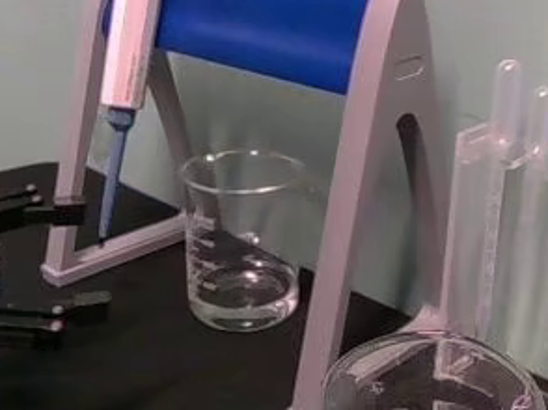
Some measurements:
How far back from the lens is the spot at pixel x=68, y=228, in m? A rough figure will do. 0.63 metres
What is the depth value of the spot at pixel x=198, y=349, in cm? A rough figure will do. 55 centimetres
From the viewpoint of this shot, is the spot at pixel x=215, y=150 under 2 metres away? yes
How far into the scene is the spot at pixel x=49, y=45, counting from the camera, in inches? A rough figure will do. 35 inches
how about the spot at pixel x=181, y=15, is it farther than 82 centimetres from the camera no
